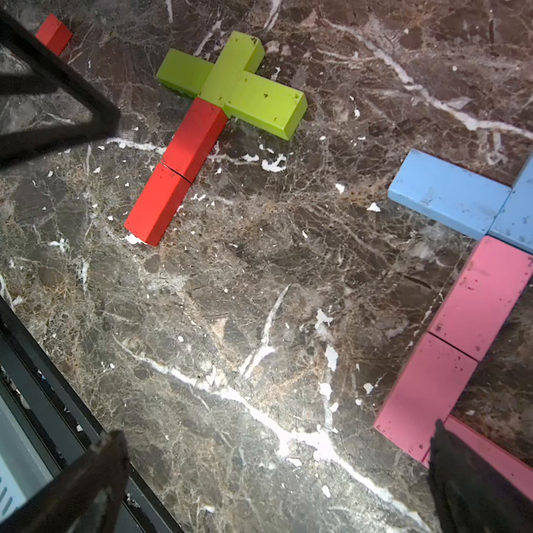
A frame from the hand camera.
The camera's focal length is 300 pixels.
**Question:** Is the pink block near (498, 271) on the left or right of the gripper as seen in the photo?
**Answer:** right

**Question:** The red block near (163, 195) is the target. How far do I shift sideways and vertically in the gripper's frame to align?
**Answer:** left: 9.7 centimetres, up: 3.1 centimetres

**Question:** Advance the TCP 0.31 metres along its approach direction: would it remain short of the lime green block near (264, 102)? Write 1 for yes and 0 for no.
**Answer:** 0

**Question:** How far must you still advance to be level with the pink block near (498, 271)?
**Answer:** 8.6 centimetres

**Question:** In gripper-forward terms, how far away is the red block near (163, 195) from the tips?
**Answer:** 18.9 centimetres

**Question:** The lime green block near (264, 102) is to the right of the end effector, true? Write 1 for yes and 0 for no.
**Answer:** 0

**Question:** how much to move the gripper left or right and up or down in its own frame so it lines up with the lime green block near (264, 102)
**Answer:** left: 1.1 centimetres, up: 9.5 centimetres

